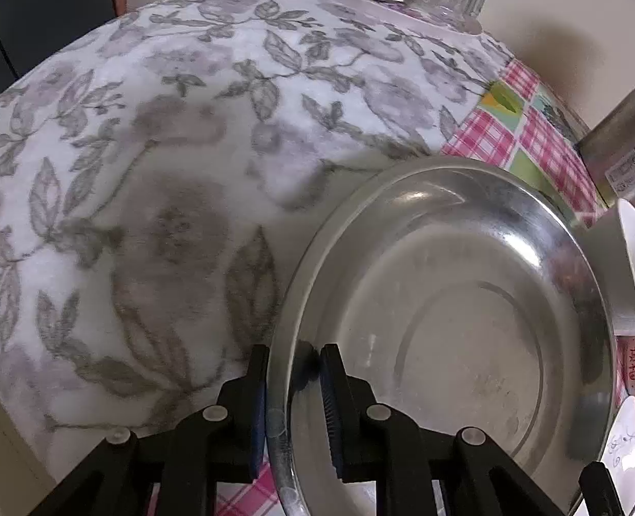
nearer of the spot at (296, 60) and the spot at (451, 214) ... The spot at (451, 214)
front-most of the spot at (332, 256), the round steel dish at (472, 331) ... The spot at (332, 256)
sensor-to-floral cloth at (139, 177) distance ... 14cm
